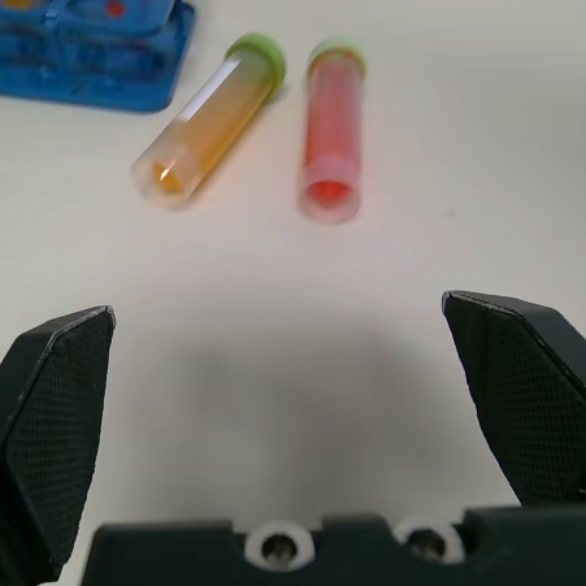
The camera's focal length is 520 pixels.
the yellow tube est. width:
28 mm
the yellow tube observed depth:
233 mm
